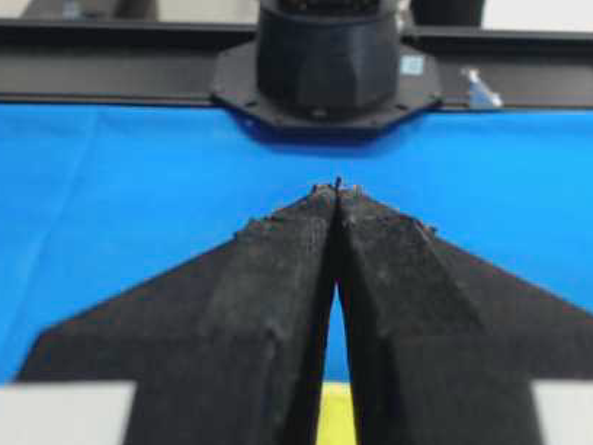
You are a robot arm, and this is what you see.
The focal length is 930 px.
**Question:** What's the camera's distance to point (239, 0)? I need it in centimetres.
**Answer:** 155.4 cm.

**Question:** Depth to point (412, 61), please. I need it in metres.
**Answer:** 0.870 m.

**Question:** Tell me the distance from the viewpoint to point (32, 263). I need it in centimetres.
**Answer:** 62.8 cm.

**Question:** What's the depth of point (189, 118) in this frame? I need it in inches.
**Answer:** 31.6 in.

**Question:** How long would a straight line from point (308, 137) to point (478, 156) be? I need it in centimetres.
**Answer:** 14.2 cm.

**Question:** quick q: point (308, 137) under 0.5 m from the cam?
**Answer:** No.

